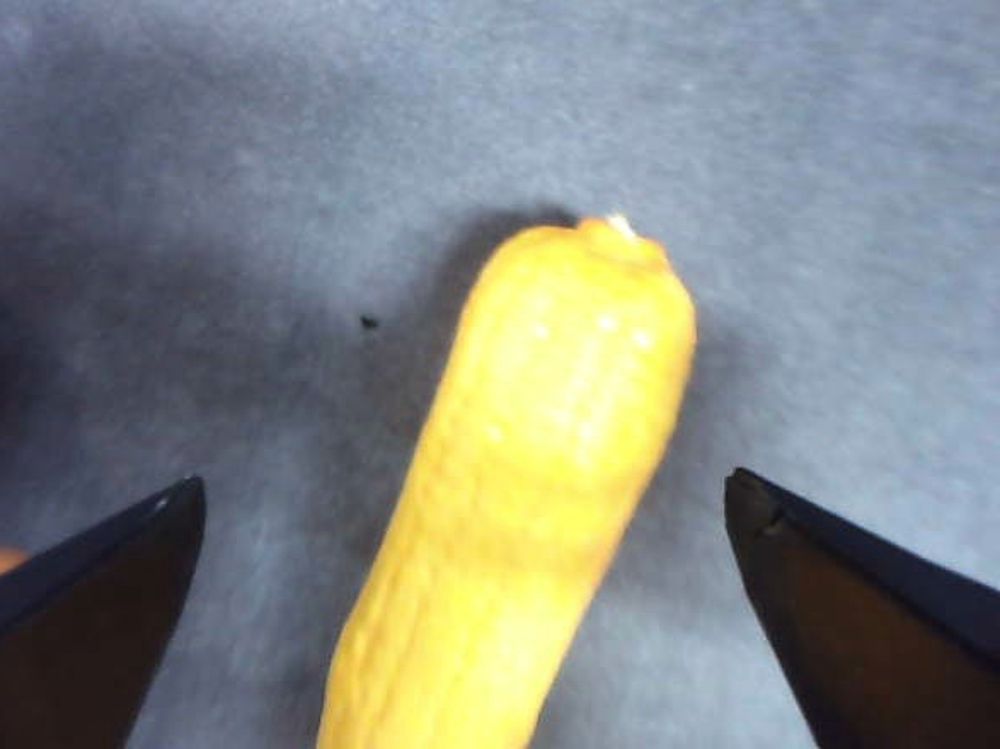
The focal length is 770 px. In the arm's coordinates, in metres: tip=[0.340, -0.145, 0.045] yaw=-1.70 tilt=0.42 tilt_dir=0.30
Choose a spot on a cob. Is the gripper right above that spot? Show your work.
Cob: pixel (525, 477)
Where the gripper would land: (467, 498)
Gap right in the picture ≈ 0.011 m
Gap up in the picture ≈ 0.004 m
Picture right, in the arm's axes = (cos(yaw), sin(yaw)) = (cos(-1.70), sin(-1.70)) = (-0.129, -0.992)
Picture up, in the arm's axes = (-sin(yaw), cos(yaw)) = (0.992, -0.129)
Move = gap right · picture right + gap up · picture up = 0.011 · (-0.129, -0.992) + 0.004 · (0.992, -0.129) = (0.003, -0.011) m
Goal = tip + move = (0.340, -0.145) + (0.003, -0.011) = (0.343, -0.156) m
Distance to move = √(0.003² + (-0.011)²) = 0.011 m
Lined up (within 0.02 m)? 0.011 < 0.02, so yes
